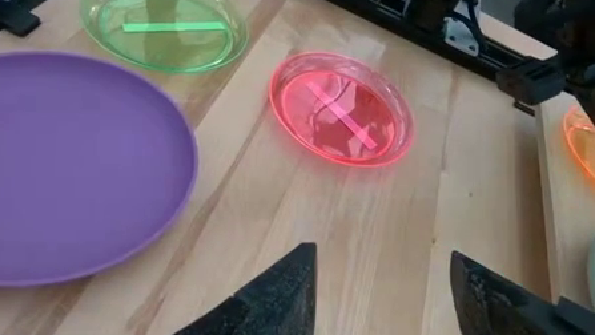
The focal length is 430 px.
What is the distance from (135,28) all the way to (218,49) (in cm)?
8.1

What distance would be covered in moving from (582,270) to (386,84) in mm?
277

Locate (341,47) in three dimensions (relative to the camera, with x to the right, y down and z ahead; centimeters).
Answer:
(5.4, -14.4, 51.9)

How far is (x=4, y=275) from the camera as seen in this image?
263 millimetres

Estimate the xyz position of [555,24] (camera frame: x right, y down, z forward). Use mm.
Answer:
(207, -115, 331)

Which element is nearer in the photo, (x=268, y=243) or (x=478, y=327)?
(x=478, y=327)

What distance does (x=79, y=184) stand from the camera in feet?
1.044

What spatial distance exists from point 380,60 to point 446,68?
3.95 inches

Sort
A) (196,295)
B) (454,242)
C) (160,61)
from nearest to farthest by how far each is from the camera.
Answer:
(196,295) → (454,242) → (160,61)

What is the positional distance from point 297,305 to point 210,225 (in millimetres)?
262

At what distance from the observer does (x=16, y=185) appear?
0.307 metres

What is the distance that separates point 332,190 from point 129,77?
192 mm

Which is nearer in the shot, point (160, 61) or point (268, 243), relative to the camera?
point (268, 243)

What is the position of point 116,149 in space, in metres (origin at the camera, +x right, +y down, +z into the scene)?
(-0.138, -0.013, 0.342)

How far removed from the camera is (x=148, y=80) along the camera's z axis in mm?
365

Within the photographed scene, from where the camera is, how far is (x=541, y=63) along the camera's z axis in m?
0.352

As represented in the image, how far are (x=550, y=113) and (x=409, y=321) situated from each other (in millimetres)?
316

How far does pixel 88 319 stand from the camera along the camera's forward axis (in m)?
0.271

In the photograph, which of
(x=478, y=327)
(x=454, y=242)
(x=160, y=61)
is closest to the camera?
(x=478, y=327)

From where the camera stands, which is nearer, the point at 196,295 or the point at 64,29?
the point at 196,295

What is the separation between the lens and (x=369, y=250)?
354 millimetres

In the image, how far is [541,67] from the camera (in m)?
0.348

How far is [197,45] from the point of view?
1.472 ft
